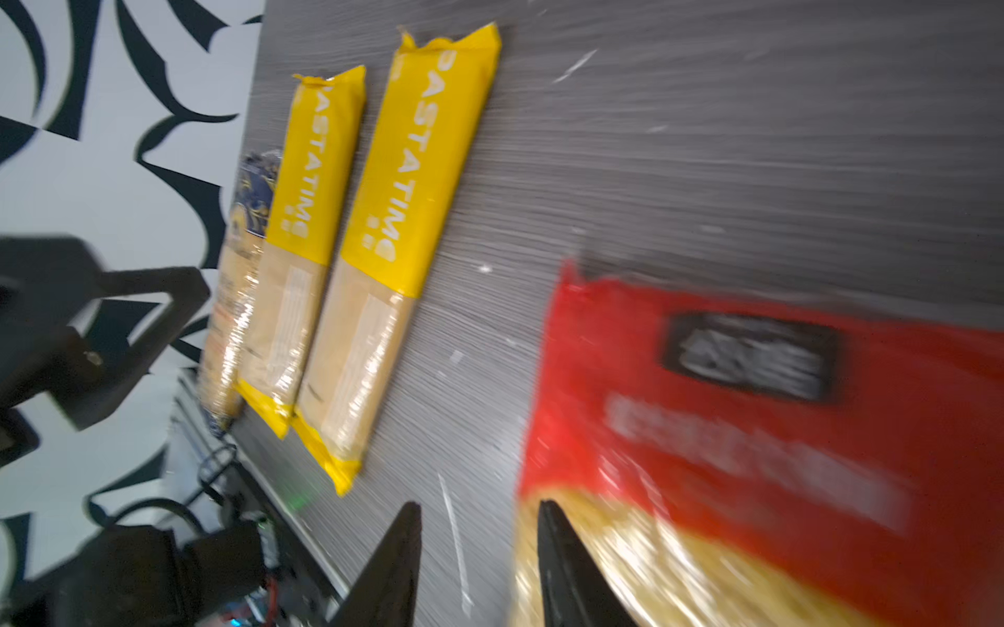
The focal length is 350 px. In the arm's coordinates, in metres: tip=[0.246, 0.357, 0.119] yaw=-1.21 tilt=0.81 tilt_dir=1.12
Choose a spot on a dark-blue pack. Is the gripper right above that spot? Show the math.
Dark-blue pack: pixel (247, 217)
Spot straight below the gripper: (572, 462)
Gap right in the picture ≈ -0.338 m
Gap up in the picture ≈ 0.165 m
Picture right, in the arm's axes = (cos(yaw), sin(yaw)) = (cos(-1.21), sin(-1.21)) = (0.353, -0.936)
Picture up, in the arm's axes = (-sin(yaw), cos(yaw)) = (0.936, 0.353)
Move = gap right × picture right + gap up × picture up = -0.338 × (0.353, -0.936) + 0.165 × (0.936, 0.353) = (0.035, 0.375) m
Target = tip + move = (0.246, 0.357) + (0.035, 0.375) = (0.281, 0.732) m
Length of the move = √(0.035² + 0.375²) = 0.377 m
Lined up (within 0.02 m)? 0.377 ≥ 0.02, so no
